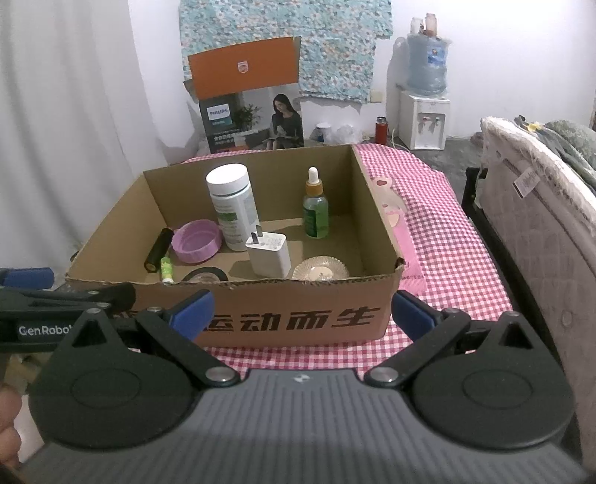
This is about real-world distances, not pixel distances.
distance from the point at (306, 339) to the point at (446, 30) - 2.0 metres
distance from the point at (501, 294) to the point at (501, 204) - 0.5 metres
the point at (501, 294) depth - 0.3 metres
